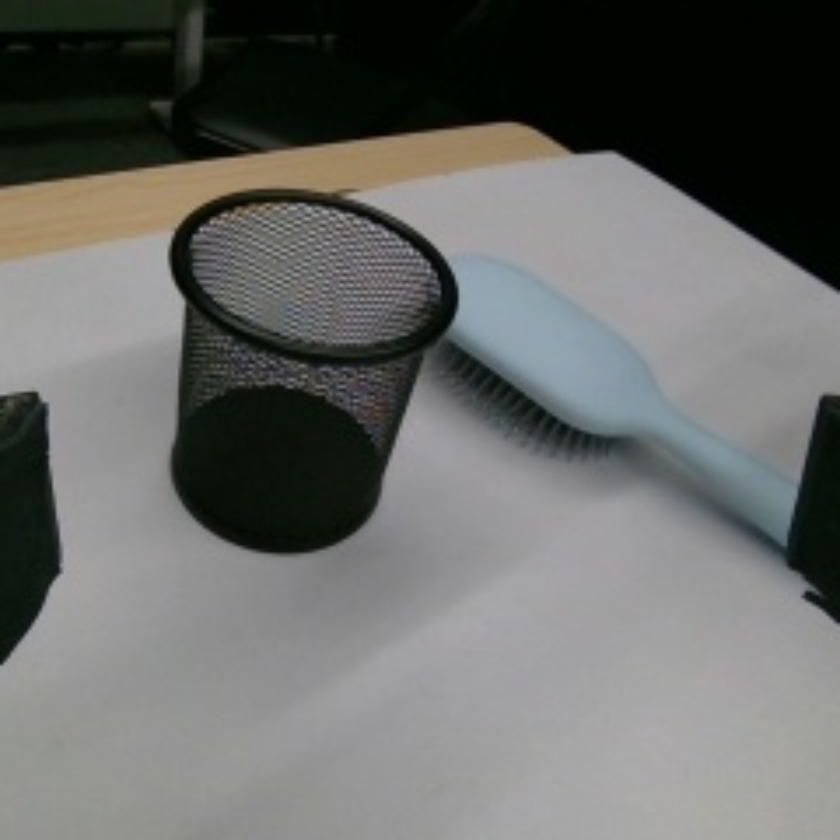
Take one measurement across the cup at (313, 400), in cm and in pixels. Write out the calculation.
Actual span ≈ 12.6 cm
Edges: (313, 194), (313, 547)
Span in pixels = 547 - 194 = 353 px
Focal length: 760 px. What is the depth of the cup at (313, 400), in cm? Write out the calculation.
Depth = focal length × actual span / span in pixels = 760 × 12.6 / 353 = 27.1 cm
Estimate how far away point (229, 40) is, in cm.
217.8
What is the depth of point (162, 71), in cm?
204.0
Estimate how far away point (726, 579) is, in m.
0.314
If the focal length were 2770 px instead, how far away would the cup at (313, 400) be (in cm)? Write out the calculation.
Depth = focal length × actual span / span in pixels = 2770 × 12.6 / 353 = 98.9 cm
